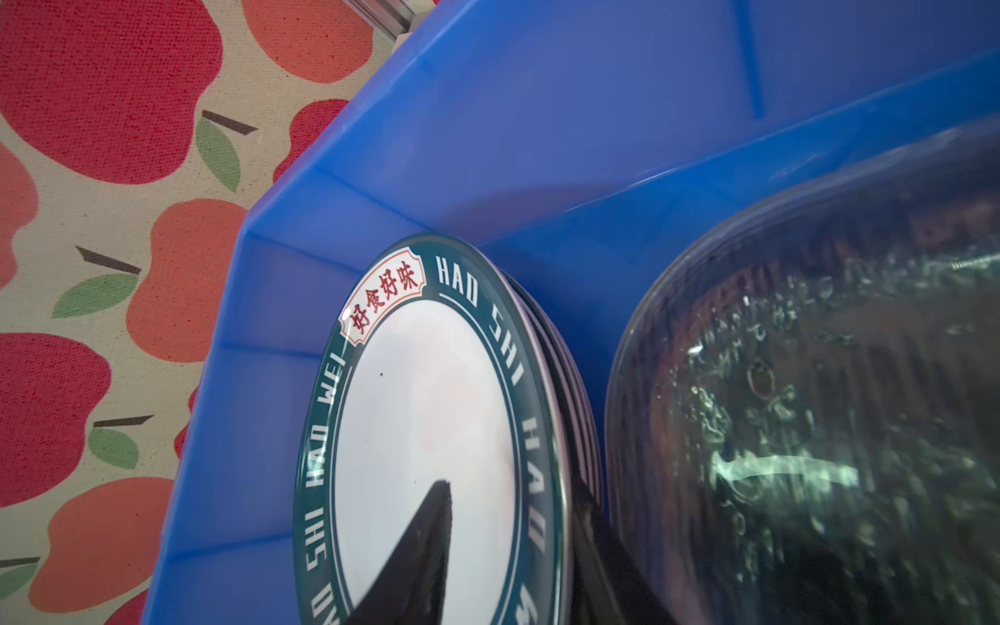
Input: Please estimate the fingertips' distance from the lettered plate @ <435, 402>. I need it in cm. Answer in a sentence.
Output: From the end effector fingertips to the lettered plate @ <435, 402> it is 6.7 cm.
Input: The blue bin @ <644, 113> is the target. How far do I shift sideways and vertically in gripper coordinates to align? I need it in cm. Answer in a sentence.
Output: Aligning the claw with the blue bin @ <644, 113> in the gripper's frame takes 4.7 cm to the right and 8.6 cm up.
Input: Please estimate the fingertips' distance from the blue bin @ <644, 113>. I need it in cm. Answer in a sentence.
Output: From the end effector fingertips to the blue bin @ <644, 113> it is 11.8 cm.
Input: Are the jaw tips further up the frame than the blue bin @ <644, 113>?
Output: No.
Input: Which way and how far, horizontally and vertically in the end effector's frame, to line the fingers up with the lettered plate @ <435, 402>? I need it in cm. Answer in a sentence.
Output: To line the gripper up with the lettered plate @ <435, 402> in its own frame, it should move 2.9 cm to the left and 2.0 cm down.
